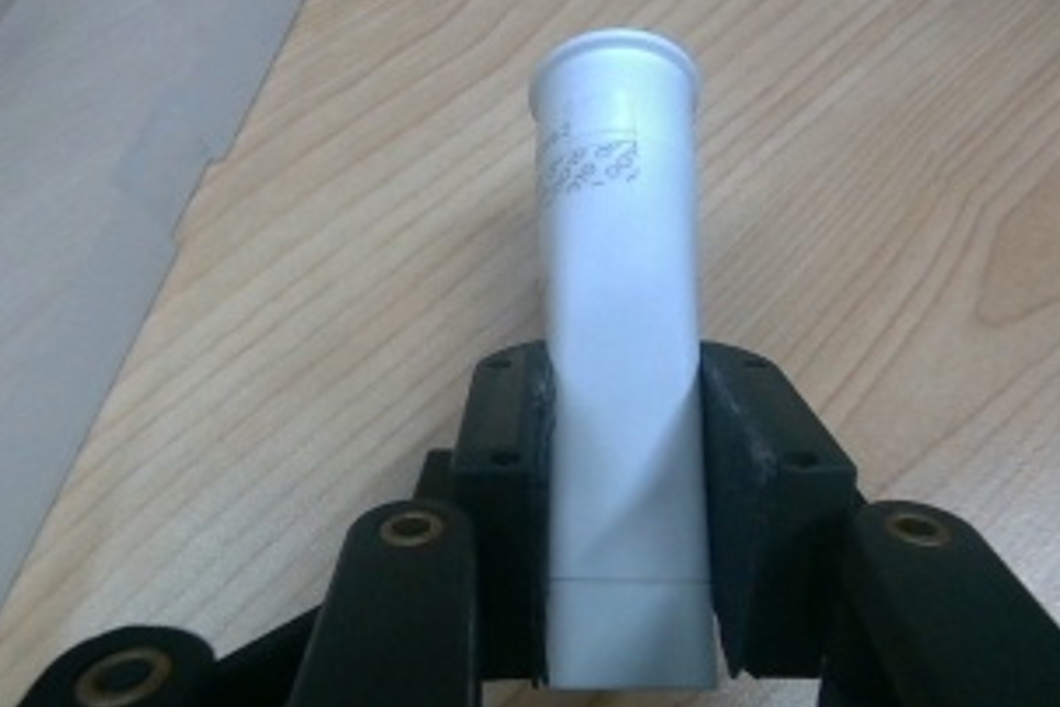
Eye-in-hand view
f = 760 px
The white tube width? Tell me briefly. I'd put it at 18 millimetres.
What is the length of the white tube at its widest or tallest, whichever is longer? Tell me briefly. Estimated 81 millimetres.
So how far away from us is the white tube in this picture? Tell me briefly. It's about 94 millimetres away.
